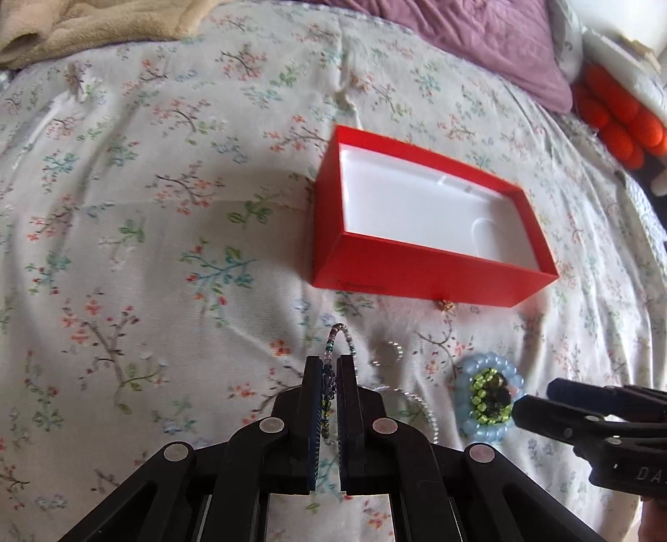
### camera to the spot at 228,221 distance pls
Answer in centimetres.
It's roughly 18.9cm from the lens.

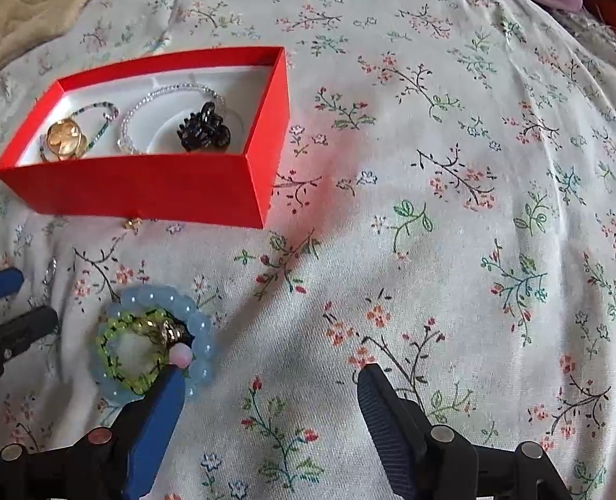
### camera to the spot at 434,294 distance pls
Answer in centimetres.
It's roughly 14.7cm from the lens.

